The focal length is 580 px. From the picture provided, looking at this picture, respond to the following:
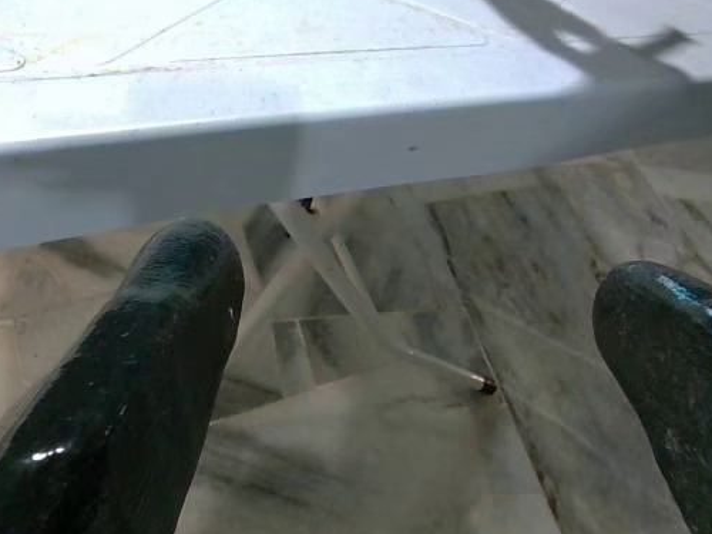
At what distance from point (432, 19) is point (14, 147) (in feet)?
0.538

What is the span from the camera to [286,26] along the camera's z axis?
21.9 cm

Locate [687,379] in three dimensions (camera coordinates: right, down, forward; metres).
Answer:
(0.044, 0.015, 0.076)

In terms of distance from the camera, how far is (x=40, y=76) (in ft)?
0.576

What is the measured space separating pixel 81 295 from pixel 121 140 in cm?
84.1

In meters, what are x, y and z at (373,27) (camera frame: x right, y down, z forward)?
(0.007, -0.096, 0.228)

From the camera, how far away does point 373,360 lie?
3.042 feet

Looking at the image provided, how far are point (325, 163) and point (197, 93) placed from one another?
4.7 cm

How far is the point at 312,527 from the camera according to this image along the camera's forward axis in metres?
0.819

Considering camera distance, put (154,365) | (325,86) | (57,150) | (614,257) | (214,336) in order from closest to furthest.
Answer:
(154,365)
(214,336)
(57,150)
(325,86)
(614,257)

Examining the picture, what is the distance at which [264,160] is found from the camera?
0.626 ft

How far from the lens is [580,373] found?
993 mm

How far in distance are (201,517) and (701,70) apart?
2.609ft

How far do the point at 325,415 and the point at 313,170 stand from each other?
72.5 cm

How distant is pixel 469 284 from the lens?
3.496 feet

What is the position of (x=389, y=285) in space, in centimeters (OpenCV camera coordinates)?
(5.9, 3.3, 103.2)

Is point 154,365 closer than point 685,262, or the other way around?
point 154,365

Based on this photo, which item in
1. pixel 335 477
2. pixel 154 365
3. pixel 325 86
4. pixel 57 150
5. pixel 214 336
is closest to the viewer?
pixel 154 365

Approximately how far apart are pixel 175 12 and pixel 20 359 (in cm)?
80.4

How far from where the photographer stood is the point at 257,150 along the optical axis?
18.8 centimetres

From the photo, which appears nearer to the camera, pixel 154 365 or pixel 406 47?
pixel 154 365

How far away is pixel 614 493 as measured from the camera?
0.889 metres

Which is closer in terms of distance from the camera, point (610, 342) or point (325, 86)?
point (610, 342)
